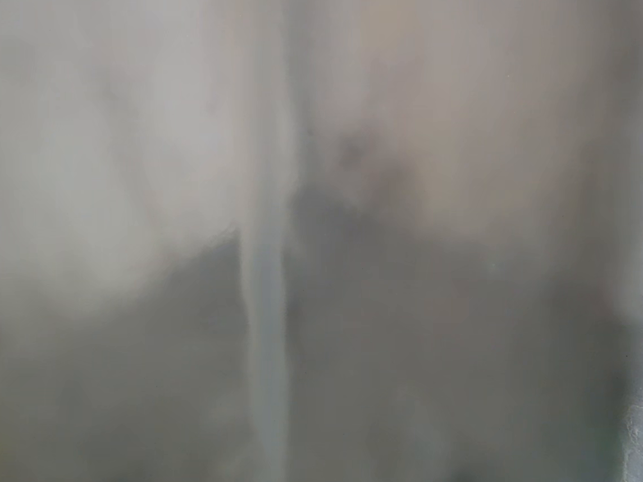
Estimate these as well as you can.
(1) How far does the camera sit from point column 630, row 431? Roughly is fine.
Solution: Estimated at 0.38 metres.
(2) Judging from the image, how far is point column 597, row 471 from point column 630, row 431? Roughly is fine.
Solution: Looks like 0.06 metres.
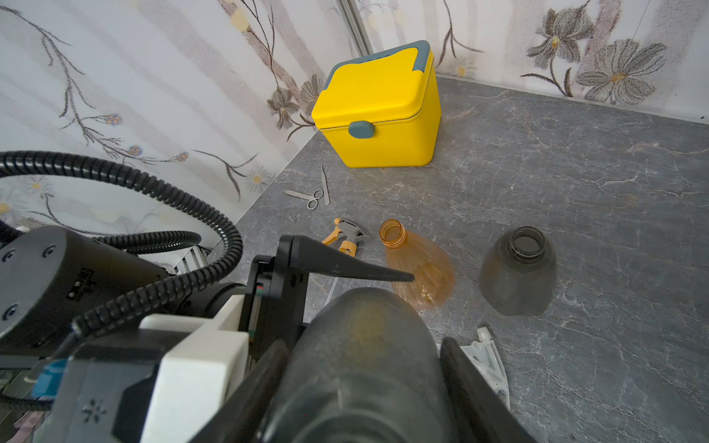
(3) How far does the camera sit from the veined grey counter @ column 575, row 172? Roughly is fine.
Solution: Estimated at 0.38 metres.
(4) Judging from the image, how far is the veined grey counter @ column 575, row 172 from the orange nozzle @ column 348, row 237? Roughly is fine.
Solution: Looks like 0.38 metres.
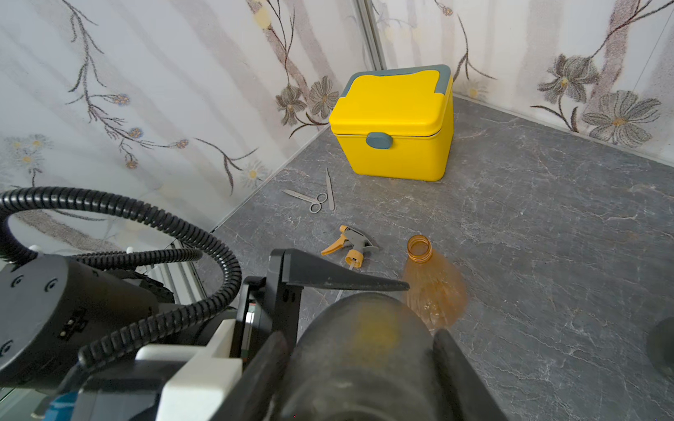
(5) How far does the camera sit from the orange nozzle @ column 351, row 246? Roughly is fine.
Solution: Estimated at 0.55 metres.
(6) Judging from the image, how far is the orange nozzle @ column 351, row 246 from point column 489, row 243? Roughly is fine.
Solution: Looks like 0.24 metres.
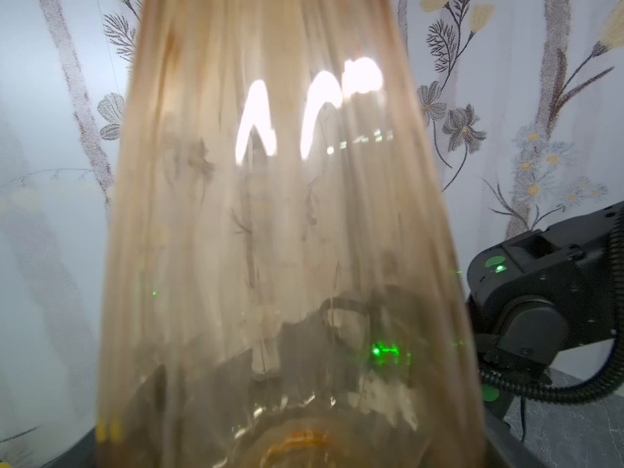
(7) How far does the camera sit from point column 28, row 151? Roughly is fine.
Solution: Estimated at 0.38 metres.
(8) Judging from the image, how far is point column 9, row 276 from point column 90, row 438? Roughly is fine.
Solution: Looks like 0.52 metres.
